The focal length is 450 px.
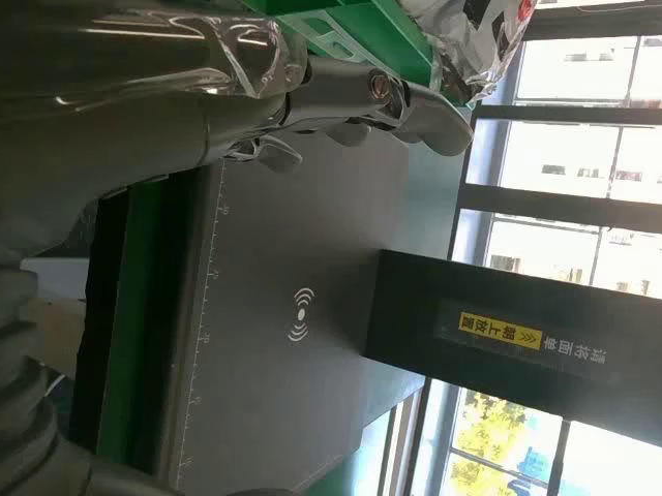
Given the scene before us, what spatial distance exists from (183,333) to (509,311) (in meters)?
0.343

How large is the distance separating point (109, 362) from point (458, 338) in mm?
359

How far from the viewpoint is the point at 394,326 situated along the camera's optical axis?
54.1cm

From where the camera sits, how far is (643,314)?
42.5 centimetres

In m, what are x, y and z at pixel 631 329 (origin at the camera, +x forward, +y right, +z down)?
(0.429, 0.302, 0.082)

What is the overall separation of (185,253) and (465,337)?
33.3cm

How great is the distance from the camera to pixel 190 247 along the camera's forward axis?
305 millimetres

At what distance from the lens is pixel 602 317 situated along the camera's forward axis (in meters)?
0.441

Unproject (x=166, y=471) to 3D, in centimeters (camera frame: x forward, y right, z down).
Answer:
(31.8, -11.7, 15.9)

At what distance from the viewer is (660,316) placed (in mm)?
419

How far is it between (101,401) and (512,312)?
1.298ft

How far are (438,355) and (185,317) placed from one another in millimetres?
313

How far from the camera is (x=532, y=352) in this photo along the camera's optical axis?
1.535ft

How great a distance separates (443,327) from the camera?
1.684ft

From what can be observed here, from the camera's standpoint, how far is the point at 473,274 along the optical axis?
0.500 meters

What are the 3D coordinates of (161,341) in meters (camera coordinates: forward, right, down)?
(0.312, -0.116, 0.065)

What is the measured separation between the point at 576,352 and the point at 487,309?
9.9cm

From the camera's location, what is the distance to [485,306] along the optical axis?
19.40 inches
